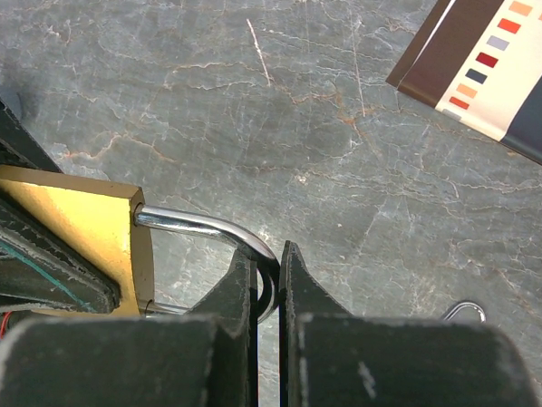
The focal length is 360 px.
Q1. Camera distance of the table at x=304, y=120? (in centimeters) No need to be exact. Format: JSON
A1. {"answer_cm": 31}

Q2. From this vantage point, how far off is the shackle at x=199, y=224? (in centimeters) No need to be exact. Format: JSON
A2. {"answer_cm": 12}

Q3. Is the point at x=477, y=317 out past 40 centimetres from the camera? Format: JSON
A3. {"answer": false}

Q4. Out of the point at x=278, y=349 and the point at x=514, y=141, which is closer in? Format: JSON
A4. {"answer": "point at x=278, y=349"}

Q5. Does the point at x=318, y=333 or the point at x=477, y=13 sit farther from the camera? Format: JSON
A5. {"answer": "point at x=477, y=13"}

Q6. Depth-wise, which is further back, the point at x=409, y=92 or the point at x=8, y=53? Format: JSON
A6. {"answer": "point at x=8, y=53"}

